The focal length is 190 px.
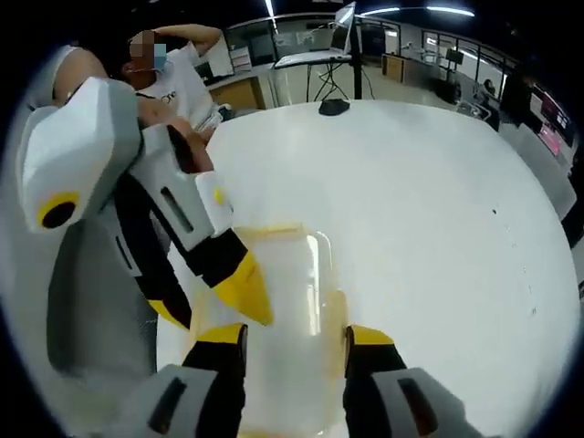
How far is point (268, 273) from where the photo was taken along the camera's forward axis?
0.226 m

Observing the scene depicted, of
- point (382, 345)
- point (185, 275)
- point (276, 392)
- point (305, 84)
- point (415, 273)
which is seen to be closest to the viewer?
point (382, 345)

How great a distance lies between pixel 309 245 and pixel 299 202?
7.2 cm

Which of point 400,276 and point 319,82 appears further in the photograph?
point 319,82

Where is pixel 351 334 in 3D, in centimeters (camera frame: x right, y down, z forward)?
(3.2, 5.7, 9.3)

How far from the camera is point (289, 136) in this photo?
1.282 ft

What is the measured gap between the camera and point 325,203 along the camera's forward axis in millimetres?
270

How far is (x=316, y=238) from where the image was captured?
242mm

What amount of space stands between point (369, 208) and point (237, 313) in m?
0.220

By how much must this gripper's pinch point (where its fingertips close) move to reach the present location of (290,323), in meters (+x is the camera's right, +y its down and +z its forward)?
(-0.015, 0.043, 0.063)

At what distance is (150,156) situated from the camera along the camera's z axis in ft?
0.219

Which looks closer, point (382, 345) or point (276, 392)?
point (382, 345)

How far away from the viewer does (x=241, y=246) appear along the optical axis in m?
0.107

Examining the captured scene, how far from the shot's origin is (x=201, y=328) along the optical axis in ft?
0.643

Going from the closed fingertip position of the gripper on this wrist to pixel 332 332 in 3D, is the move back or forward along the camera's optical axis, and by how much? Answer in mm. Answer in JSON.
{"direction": "forward", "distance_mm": 51}

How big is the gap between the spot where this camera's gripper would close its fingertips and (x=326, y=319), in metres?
0.074

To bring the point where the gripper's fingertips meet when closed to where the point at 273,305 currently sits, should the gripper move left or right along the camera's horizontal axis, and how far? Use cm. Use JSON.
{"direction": "left", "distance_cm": 3.4}

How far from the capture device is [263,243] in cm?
25.0

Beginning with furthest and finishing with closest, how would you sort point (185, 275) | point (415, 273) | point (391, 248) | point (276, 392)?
point (185, 275)
point (391, 248)
point (415, 273)
point (276, 392)

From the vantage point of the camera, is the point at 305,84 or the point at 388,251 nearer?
the point at 388,251

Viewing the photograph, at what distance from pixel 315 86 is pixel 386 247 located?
278.1 cm

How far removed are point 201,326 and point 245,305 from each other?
14.5cm

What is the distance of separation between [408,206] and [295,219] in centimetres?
17.0

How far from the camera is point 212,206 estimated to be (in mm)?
86

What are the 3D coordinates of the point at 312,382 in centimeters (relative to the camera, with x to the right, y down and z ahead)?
(1.9, 15.4, 15.2)

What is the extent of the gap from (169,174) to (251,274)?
0.231 feet

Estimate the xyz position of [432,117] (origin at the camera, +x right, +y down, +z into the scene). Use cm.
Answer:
(45.0, -37.2, 41.6)
